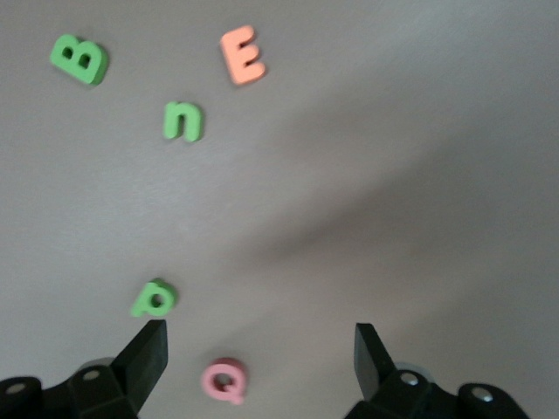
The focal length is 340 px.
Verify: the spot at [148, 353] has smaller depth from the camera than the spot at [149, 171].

yes

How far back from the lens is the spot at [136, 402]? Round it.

approx. 12 cm

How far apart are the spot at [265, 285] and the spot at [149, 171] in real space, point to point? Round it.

approx. 12 cm

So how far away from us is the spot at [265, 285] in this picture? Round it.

approx. 25 cm

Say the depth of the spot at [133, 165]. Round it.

approx. 24 cm

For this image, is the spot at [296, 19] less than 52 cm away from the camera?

yes

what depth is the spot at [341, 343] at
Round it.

approx. 26 cm

